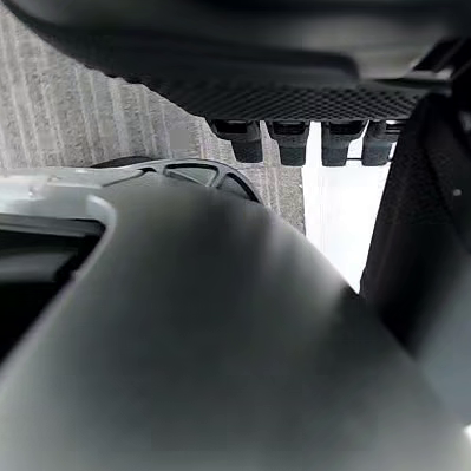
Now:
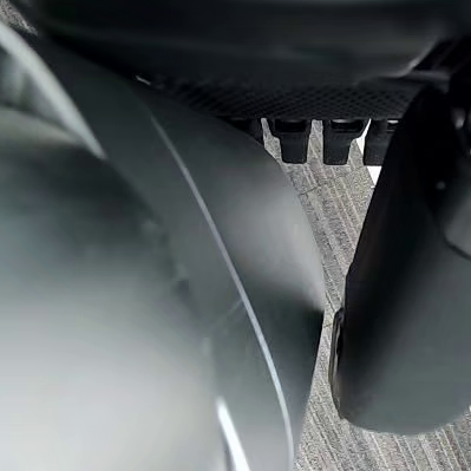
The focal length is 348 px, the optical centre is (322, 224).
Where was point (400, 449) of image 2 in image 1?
hidden
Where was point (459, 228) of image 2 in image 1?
moved
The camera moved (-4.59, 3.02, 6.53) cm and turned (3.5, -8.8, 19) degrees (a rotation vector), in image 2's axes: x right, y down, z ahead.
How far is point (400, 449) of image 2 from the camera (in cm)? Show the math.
In image 1: hidden, so can't triangulate
Depth ≈ 59.1 cm
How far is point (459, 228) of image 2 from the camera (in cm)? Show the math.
In image 1: it moved, so can't triangulate
Depth ≈ 4.1 cm
